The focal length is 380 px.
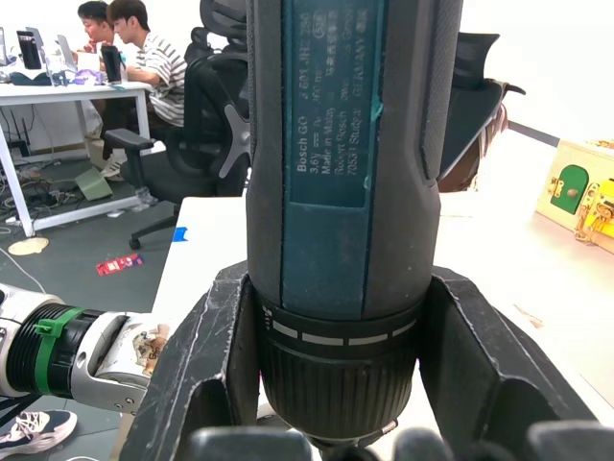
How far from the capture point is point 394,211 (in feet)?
0.205

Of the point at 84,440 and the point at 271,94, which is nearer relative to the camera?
the point at 271,94

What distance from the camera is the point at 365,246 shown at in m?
0.063

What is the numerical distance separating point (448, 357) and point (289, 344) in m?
0.030

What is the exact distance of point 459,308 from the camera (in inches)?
2.65

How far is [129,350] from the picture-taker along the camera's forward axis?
22.4cm

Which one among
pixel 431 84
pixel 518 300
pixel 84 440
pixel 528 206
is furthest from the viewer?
pixel 84 440

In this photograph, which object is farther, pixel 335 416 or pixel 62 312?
pixel 62 312

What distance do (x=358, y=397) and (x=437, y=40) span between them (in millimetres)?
66

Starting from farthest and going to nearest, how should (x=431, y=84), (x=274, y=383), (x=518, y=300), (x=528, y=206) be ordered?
(x=528, y=206) > (x=518, y=300) > (x=274, y=383) > (x=431, y=84)

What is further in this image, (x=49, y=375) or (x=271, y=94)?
(x=49, y=375)

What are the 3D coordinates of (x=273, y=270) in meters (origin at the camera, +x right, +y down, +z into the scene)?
(-0.007, 0.008, 0.069)

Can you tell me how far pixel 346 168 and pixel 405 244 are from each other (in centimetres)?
1.7

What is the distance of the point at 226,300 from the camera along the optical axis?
0.231 ft

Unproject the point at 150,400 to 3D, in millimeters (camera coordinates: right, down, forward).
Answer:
(-24, 26, 56)

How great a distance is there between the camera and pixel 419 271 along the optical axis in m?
0.069

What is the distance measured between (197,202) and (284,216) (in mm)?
592

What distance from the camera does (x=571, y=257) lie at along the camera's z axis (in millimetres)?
534

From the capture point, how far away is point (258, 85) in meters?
0.063

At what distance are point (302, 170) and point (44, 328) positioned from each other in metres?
0.235

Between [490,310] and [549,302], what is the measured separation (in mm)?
457

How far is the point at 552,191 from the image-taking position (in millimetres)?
634

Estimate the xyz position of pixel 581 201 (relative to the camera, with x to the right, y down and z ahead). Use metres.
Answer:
(0.418, -0.040, 0.580)
